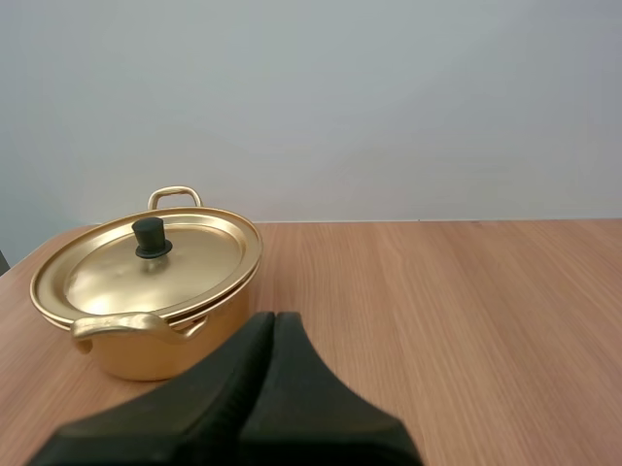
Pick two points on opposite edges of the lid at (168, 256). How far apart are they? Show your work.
Actual span ~ 16.8 cm
Edge pixels: (54, 323), (238, 215)
Span in pixels = sqrt((238 - 54)**2 + (323 - 215)**2) = 213 px
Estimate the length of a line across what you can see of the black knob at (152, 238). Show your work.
Actual span ~ 3.2 cm
Edge pixels: (149, 217), (155, 257)
Span in pixels = sqrt((155 - 149)**2 + (257 - 217)**2) = 40 px
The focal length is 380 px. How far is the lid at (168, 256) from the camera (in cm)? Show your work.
Distance from the camera = focal length * actual span / span in pixels = 380 * 16.8 / 213 = 30.0 cm
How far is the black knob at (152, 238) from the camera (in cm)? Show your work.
Distance from the camera = focal length * actual span / span in pixels = 380 * 3.2 / 40 = 30.4 cm
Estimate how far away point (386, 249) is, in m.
0.44
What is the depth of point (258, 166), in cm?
47.2
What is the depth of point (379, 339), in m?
0.32
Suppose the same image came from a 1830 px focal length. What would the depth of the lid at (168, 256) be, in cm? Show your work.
Distance from the camera = focal length * actual span / span in pixels = 1830 * 16.8 / 213 = 144.3 cm
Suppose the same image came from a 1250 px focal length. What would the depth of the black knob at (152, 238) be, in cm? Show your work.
Distance from the camera = focal length * actual span / span in pixels = 1250 * 3.2 / 40 = 100.0 cm
